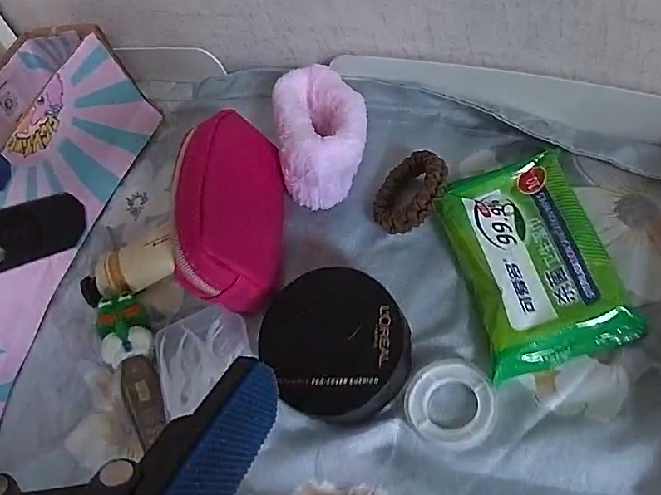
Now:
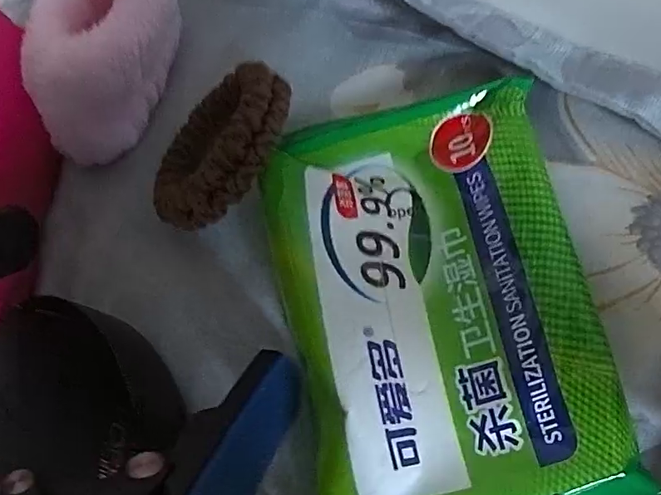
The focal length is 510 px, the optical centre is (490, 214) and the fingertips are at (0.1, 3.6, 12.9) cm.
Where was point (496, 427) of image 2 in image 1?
[565, 293]
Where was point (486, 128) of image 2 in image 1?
[543, 173]
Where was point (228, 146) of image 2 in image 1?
[422, 191]
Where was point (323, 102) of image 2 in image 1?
[456, 169]
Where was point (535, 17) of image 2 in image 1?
[556, 118]
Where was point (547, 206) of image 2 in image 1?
[575, 205]
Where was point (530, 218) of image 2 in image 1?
[568, 209]
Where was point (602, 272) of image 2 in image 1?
[604, 230]
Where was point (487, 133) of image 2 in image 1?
[543, 175]
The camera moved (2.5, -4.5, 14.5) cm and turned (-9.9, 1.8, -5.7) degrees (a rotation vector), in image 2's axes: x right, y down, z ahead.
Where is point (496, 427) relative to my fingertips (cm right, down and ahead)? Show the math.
Match in image 1: (565, 293)
Lens distortion: noticeable, but triangulation still works here
Without the rotation = (565, 293) rotated by (9.9, -1.8, 5.7) degrees = (544, 210)
Parallax in y = 210 − 427 = -217 px
Pixels from centre = 210 − 214 = -4 px
Depth = (focal length × move down − pixels from centre × move ahead) / parallax = (510 × (-4.5) − (-4) × 14.5) / (-217) = (-2295 − (-58)) / (-217) = -2237 / (-217) = 10.3 cm
Right of the camera ≈ 0.1 cm
Down from the camera ≈ 4.6 cm
Offset = (right, down, depth) − fingertips = (0.1, 4.6, 10.3) − (0.1, 3.6, 12.9) = (0.0, 1.0, -2.6) cm
Between the fingers? maybe
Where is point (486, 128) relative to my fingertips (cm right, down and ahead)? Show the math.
Match in image 1: (543, 173)
Lens distortion: small
Without the rotation = (543, 173) rotated by (9.9, -1.8, 5.7) degrees = (536, 87)
Parallax in x = 536 − 486 = 50 px
Pixels from centre = 536 − 490 = 46 px
Depth = (focal length × move right − pixels from centre × move ahead) / parallax = (510 × 2.5 − 46 × 14.5) / 50 = (1275 − 667) / 50 = 608 / 50 = 12.2 cm
Right of the camera = (x − centre x) × depth / focal length = (486 − 490) × 12.2 / 510 = -0.1 cm
Down from the camera = (y − centre y) × depth / focal length = (128 − 214) × 12.2 / 510 = -2.1 cm
Offset = (right, down, depth) − fingertips = (-0.1, -2.1, 12.2) − (0.1, 3.6, 12.9) = (-0.2, -5.7, -0.7) cm
Between the fingers? no
